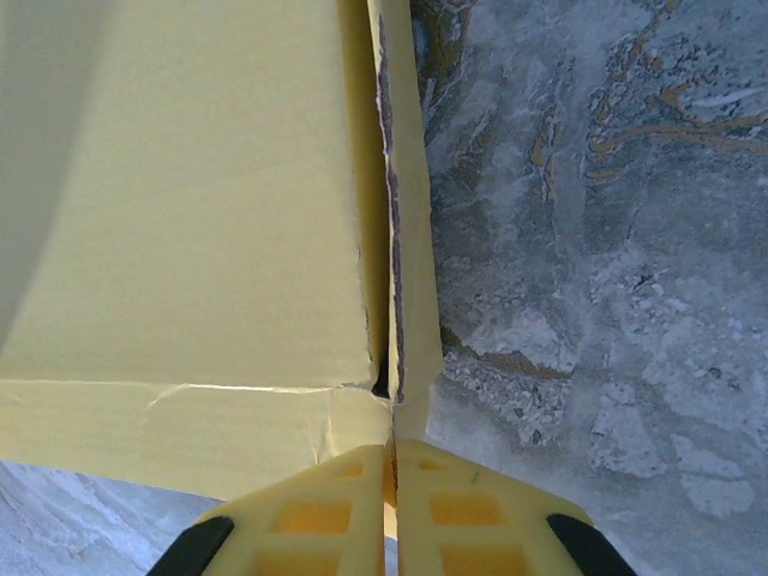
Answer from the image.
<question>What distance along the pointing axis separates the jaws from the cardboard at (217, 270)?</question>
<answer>Around 4.8 cm forward.</answer>
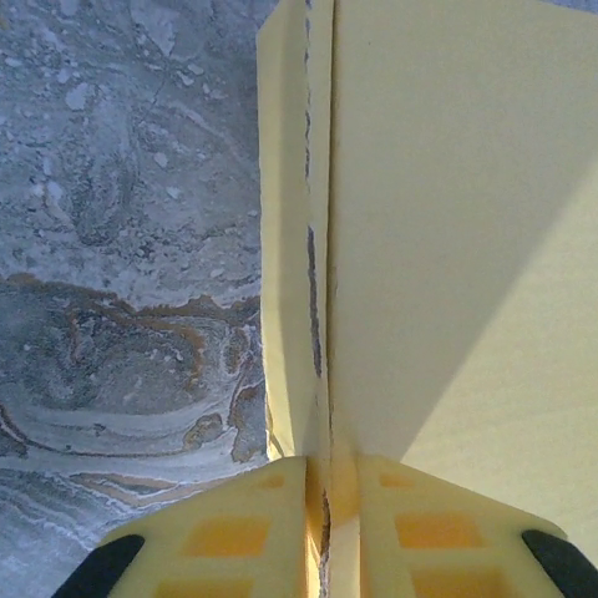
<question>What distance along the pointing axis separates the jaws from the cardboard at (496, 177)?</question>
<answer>Around 5.2 cm forward.</answer>
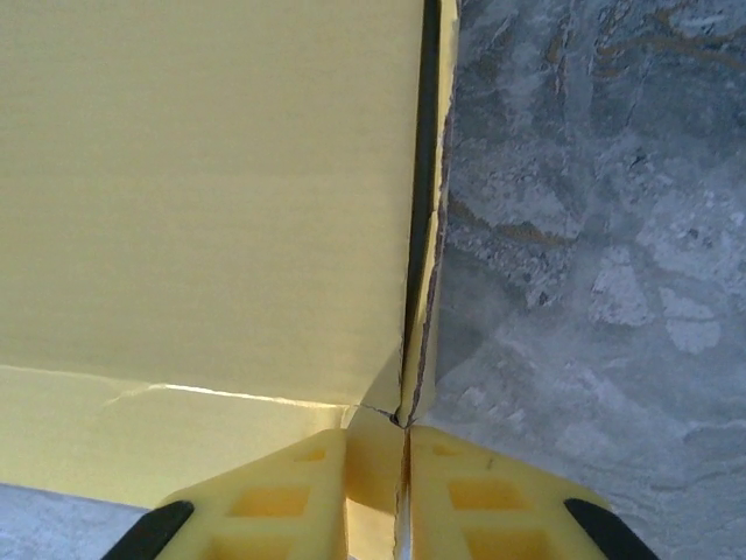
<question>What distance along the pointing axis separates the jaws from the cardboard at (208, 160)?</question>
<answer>Around 4.5 cm forward.</answer>
